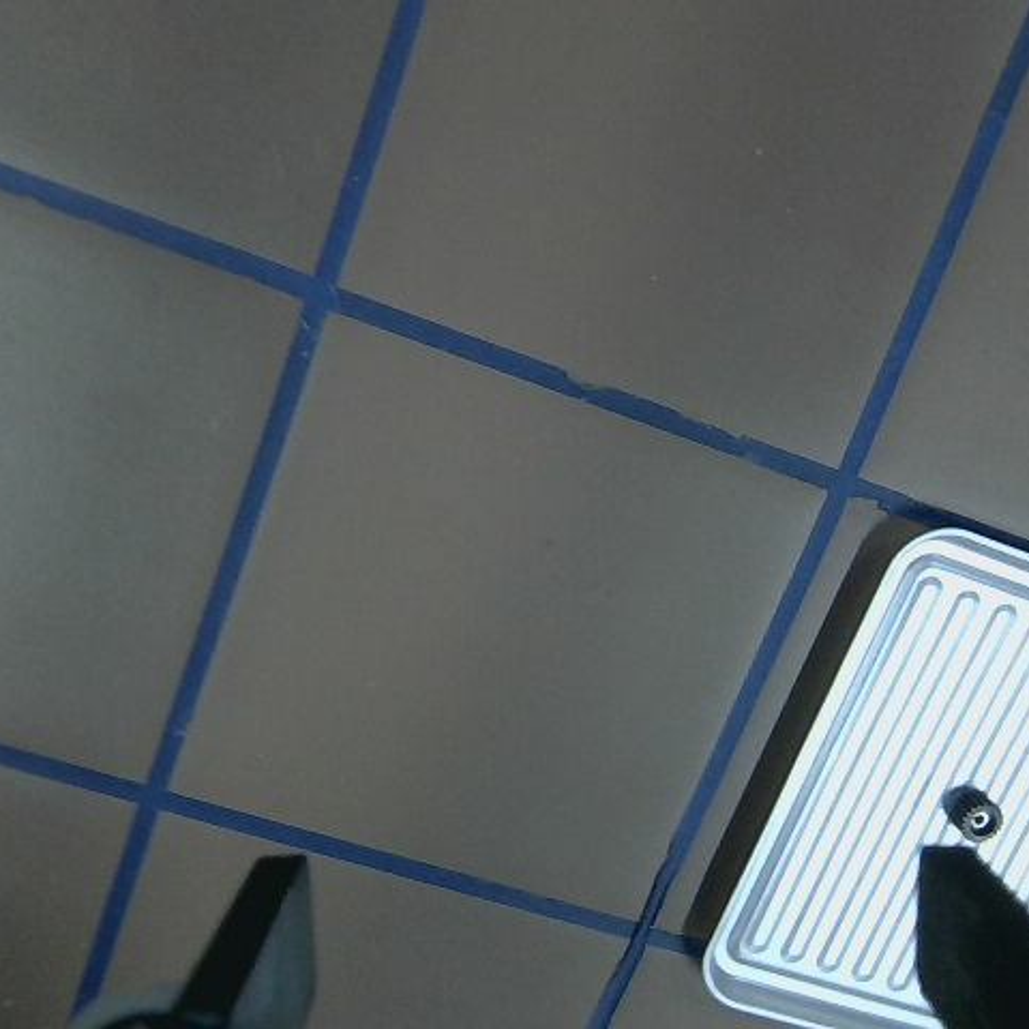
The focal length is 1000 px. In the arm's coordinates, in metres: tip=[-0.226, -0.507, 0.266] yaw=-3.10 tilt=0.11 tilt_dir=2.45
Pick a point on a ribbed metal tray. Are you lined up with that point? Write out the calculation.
Ribbed metal tray: at (1027, 680)
Going straight down, the gripper lands at: (510, 531)
Offset right in the image ≈ 0.243 m
Offset up in the image ≈ -0.082 m
Image right, in the arm's axes = (cos(yaw), sin(yaw)) = (cos(-3.10), sin(-3.10)) = (-0.999, -0.042)
Image up, in the arm's axes = (-sin(yaw), cos(yaw)) = (0.042, -0.999)
Move = offset right × image right + offset up × image up = 0.243 × (-0.999, -0.042) + (-0.082) × (0.042, -0.999) = (-0.246, 0.072) m
Target = tip + move = (-0.226, -0.507) + (-0.246, 0.072) = (-0.472, -0.435) m
Distance to move = √((-0.246)² + 0.072²) = 0.256 m
Lined up (within 0.02 m)? 0.256 ≥ 0.02, so no
